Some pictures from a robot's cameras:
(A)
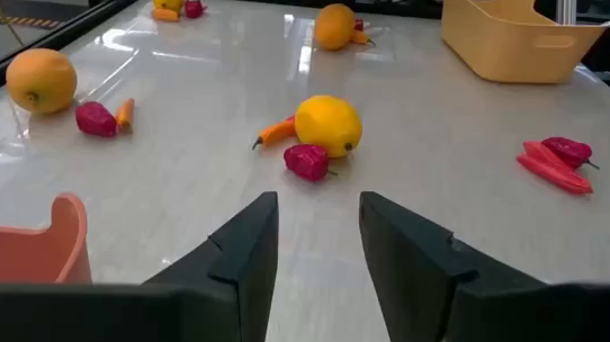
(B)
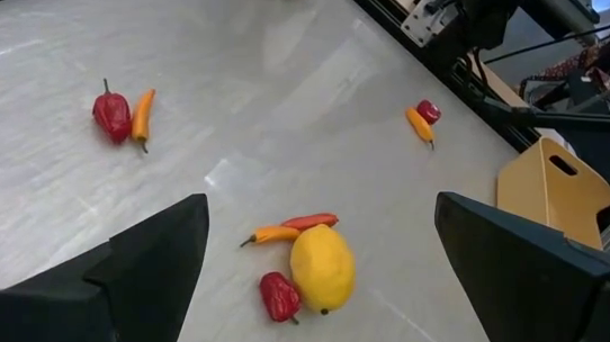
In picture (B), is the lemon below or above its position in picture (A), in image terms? below
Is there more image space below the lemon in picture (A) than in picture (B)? yes
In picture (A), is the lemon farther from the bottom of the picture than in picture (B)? yes
